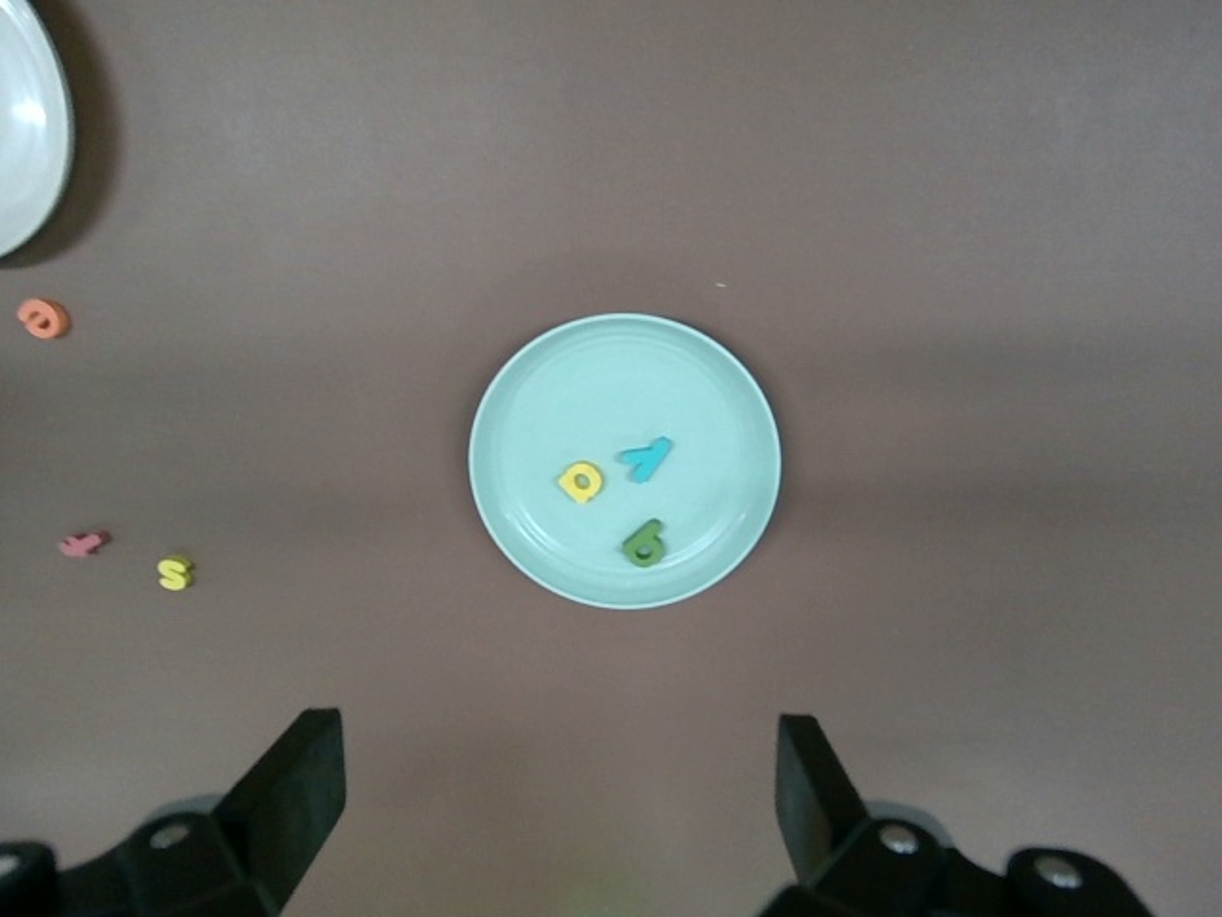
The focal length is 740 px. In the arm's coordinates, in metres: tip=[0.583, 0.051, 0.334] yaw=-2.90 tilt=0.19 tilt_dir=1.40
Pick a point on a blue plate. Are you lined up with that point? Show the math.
Blue plate: pixel (621, 428)
Spot straight below the gripper: (632, 408)
Error right in the picture ≈ -0.007 m
Error up in the picture ≈ -0.014 m
Picture right, in the arm's axes = (cos(yaw), sin(yaw)) = (cos(-2.90), sin(-2.90)) = (-0.971, -0.239)
Picture up, in the arm's axes = (-sin(yaw), cos(yaw)) = (0.239, -0.971)
Move = error right × picture right + error up × picture up = -0.007 × (-0.971, -0.239) + (-0.014) × (0.239, -0.971) = (0.003, 0.015) m
Target = tip + move = (0.583, 0.051) + (0.003, 0.015) = (0.586, 0.066) m
Distance to move = √(0.003² + 0.015²) = 0.015 m
Lined up (within 0.02 m)? 0.015 < 0.02, so yes
